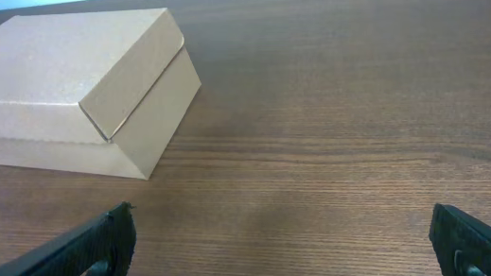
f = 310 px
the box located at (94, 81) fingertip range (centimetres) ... 19.7
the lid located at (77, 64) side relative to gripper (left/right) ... left
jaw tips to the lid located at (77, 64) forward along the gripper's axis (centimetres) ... 16.4
